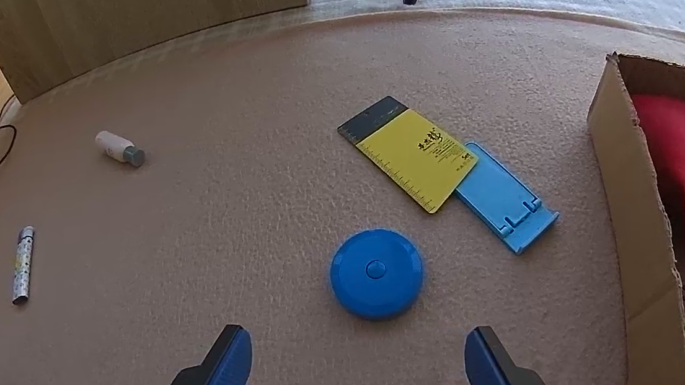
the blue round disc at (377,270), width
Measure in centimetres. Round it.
roughly 5 cm
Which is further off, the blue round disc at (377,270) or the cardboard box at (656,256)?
Probably the blue round disc.
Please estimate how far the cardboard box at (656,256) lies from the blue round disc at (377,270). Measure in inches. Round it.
Around 6 in, point to point.
